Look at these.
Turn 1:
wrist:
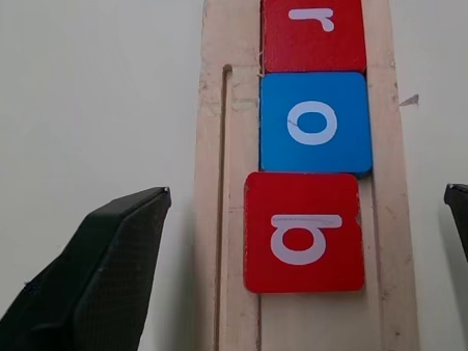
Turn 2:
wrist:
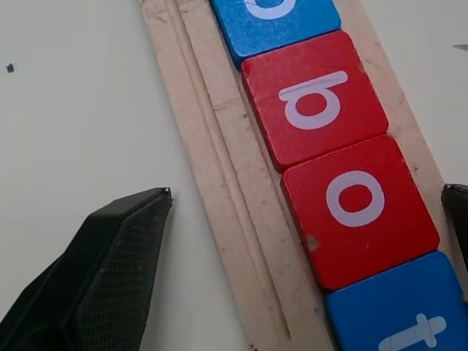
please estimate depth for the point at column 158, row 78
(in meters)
About 0.118 m.
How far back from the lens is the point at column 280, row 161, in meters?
About 0.094 m.
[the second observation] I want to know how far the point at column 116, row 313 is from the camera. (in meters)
About 0.071 m.
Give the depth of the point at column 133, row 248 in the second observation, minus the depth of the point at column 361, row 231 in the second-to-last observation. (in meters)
-0.021 m.
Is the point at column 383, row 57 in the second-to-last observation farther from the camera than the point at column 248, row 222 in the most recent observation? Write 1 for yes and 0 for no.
1
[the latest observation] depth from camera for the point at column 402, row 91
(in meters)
About 0.104 m.
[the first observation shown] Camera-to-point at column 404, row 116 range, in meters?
About 0.118 m.
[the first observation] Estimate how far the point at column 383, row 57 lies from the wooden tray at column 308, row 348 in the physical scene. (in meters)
About 0.083 m.
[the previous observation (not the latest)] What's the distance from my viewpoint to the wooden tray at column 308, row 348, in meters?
About 0.097 m.
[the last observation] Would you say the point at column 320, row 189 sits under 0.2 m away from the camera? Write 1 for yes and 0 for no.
1
